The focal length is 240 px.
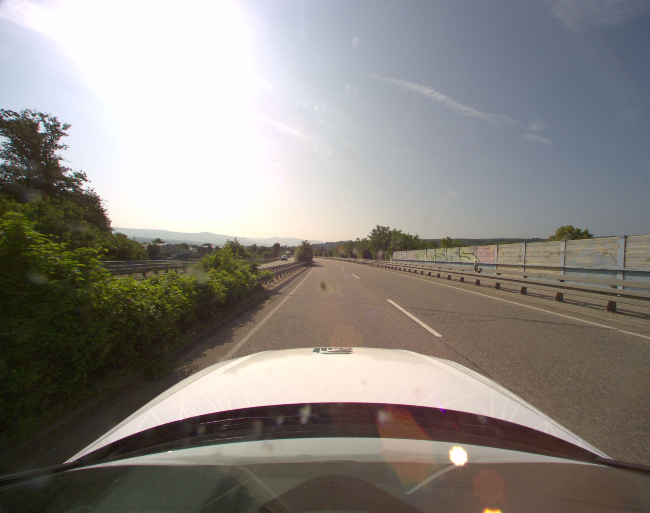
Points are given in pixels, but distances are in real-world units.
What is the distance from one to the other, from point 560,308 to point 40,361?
9670 mm

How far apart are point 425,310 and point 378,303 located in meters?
1.48

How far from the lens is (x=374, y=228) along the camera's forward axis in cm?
4871

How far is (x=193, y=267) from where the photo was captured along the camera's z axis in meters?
7.73

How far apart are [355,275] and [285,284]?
7.04 meters

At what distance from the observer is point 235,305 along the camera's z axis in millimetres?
6719

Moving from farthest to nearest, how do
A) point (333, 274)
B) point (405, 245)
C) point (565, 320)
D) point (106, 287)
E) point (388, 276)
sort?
point (405, 245)
point (333, 274)
point (388, 276)
point (565, 320)
point (106, 287)

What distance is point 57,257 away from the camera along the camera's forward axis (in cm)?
254

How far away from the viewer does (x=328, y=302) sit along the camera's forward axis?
7997 mm

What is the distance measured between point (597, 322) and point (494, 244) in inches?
407

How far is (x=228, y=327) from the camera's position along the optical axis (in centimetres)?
534

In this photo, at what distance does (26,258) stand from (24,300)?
453mm

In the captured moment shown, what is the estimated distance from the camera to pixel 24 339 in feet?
7.04

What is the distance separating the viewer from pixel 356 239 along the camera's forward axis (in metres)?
69.6

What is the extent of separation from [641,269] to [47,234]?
13.7 meters

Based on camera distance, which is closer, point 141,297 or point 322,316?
point 141,297

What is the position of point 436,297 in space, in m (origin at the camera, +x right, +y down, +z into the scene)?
(3.81, 1.48, 8.63)

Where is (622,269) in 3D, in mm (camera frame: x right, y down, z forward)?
(9824, 488, 8155)

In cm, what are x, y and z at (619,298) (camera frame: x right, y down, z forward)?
(671, 100, 563)

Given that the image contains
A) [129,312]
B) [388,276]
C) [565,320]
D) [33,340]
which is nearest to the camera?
[33,340]

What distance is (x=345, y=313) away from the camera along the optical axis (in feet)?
21.2

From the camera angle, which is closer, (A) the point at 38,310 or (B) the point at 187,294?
(A) the point at 38,310

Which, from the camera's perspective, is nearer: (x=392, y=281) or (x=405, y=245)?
(x=392, y=281)
